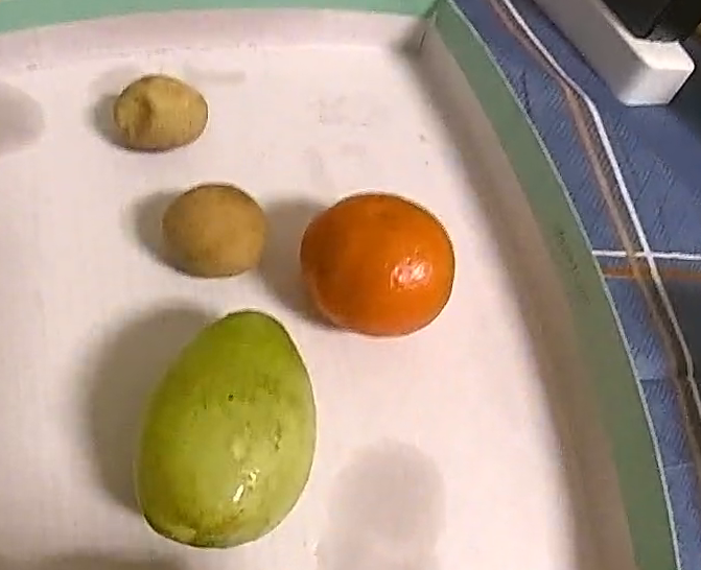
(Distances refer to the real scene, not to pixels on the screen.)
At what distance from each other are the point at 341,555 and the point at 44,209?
12.6 centimetres

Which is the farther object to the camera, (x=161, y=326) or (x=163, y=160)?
(x=163, y=160)

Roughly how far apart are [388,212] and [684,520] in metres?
0.14

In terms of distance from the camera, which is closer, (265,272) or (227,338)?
(227,338)

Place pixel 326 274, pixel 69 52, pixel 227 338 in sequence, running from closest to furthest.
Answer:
pixel 227 338
pixel 326 274
pixel 69 52

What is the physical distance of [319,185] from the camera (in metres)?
0.20

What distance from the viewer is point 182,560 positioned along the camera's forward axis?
133mm

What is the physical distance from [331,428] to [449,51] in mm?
149

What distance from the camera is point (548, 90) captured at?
0.26m

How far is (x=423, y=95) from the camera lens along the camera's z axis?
23.3 cm

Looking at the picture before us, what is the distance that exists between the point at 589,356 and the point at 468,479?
0.05 m

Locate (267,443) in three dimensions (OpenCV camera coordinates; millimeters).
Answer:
(-16, 30, 118)

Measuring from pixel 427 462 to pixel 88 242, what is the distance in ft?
0.36

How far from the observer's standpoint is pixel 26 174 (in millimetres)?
175

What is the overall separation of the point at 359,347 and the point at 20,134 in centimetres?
12.4

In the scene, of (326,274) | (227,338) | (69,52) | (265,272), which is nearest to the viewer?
(227,338)

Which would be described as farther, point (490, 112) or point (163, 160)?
point (490, 112)

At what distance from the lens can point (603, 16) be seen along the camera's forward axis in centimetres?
27.6

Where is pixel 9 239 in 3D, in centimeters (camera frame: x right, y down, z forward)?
(-9.3, -1.7, 16.3)

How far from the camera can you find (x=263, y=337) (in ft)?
0.44

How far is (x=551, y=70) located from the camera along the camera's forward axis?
0.27 metres

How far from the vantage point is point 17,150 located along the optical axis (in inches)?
7.03

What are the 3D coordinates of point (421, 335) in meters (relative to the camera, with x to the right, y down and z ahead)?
(0.020, 0.013, 0.181)
